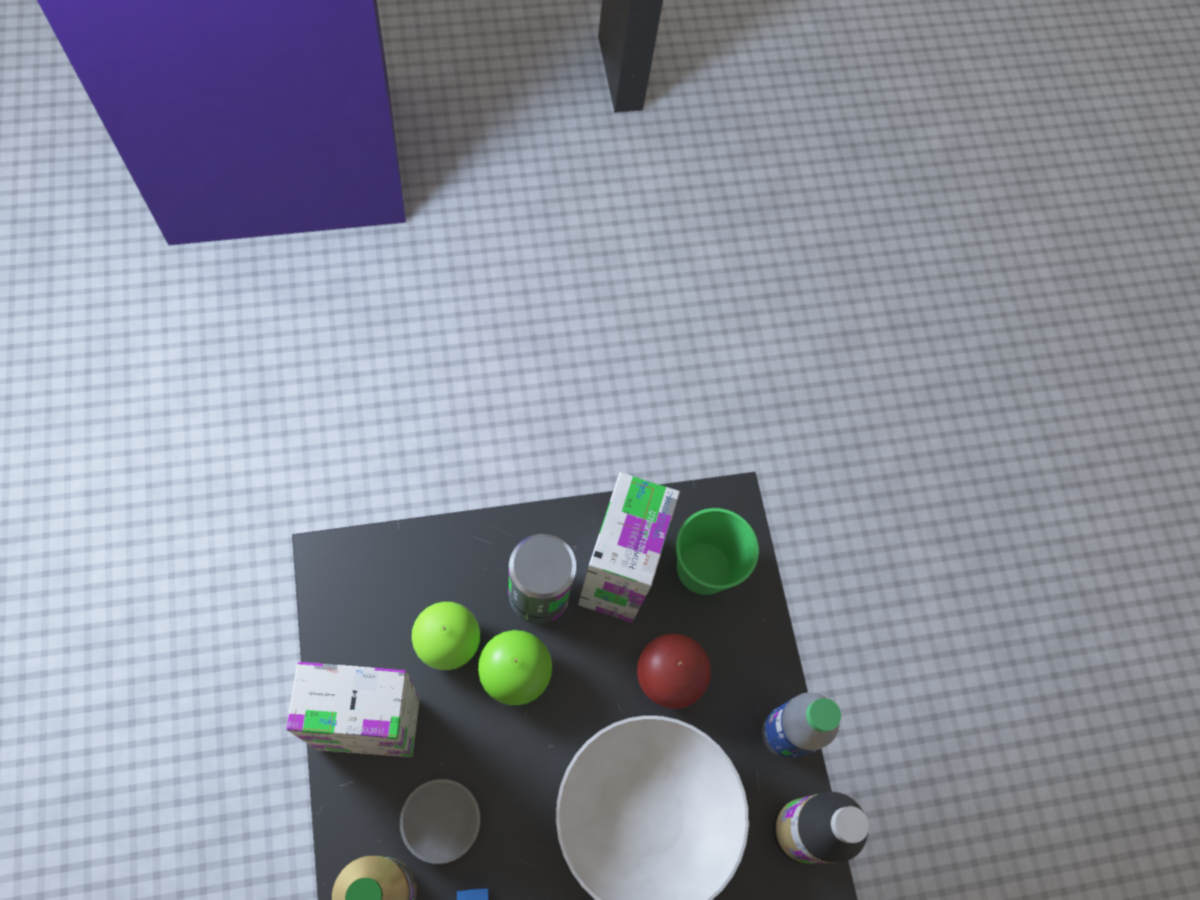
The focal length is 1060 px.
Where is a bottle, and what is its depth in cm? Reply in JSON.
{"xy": [801, 725], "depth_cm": 100.3}
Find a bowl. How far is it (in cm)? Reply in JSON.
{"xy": [652, 813], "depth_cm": 107.2}
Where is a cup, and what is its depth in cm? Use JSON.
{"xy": [715, 551], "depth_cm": 118.1}
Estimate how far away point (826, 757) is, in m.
1.818
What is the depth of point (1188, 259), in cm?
227.3
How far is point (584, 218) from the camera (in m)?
2.182
